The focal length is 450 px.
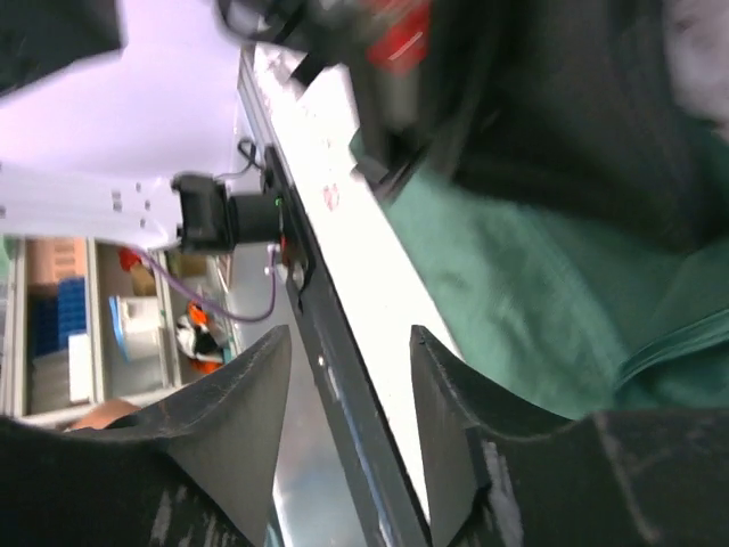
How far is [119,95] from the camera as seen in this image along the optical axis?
2.129 ft

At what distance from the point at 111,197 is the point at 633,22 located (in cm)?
41.6

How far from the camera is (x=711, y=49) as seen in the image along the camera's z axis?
135mm

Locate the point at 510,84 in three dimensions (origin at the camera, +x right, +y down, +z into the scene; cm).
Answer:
(3.3, -4.4, 10.3)

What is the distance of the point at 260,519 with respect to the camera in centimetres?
10.4

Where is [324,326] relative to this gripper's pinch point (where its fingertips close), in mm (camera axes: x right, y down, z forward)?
(-41, 35, 330)

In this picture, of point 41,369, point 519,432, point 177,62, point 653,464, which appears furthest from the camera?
point 41,369

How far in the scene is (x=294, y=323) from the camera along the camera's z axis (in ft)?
1.909

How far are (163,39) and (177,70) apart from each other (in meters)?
0.048

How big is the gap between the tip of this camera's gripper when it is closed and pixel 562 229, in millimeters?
104

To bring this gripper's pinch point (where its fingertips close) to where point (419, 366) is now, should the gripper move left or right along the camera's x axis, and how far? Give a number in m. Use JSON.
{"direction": "right", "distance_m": 0.020}

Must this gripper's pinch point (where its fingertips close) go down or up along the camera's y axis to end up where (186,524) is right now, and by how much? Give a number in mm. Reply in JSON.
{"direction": "down", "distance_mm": 18}

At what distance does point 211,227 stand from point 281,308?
185 millimetres

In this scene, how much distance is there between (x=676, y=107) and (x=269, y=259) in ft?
1.861

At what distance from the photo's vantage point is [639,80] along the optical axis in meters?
0.097

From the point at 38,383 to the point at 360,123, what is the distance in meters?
2.433

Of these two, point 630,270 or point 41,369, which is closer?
point 630,270

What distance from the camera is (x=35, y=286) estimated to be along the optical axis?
2.164 m

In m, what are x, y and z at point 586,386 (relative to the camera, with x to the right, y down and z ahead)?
(0.093, 0.047, 0.189)

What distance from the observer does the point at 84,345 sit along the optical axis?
2058 millimetres

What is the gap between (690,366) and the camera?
0.482 ft

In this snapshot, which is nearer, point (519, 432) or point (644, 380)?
point (519, 432)

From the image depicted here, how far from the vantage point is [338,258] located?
16.64 inches

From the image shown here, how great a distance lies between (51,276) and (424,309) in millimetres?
2496

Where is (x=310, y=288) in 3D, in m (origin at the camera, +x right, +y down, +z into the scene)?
(-0.065, 0.015, 0.508)

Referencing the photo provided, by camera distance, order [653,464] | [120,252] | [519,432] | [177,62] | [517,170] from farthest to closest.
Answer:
1. [120,252]
2. [177,62]
3. [517,170]
4. [519,432]
5. [653,464]

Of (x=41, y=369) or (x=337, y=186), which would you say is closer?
(x=337, y=186)
